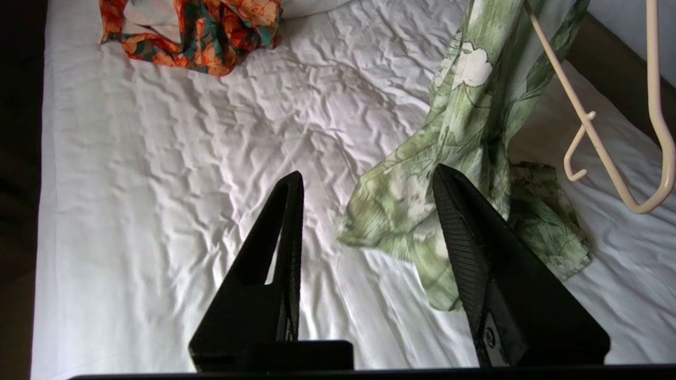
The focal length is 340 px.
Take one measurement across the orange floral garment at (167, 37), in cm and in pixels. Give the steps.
Real size ≈ 43.1 cm
Endpoints: (102, 37), (277, 37)
Size in the image = 277 − 102 = 175 px
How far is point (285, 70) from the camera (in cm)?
78.6
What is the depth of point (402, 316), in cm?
53.1
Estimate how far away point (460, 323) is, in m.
0.523
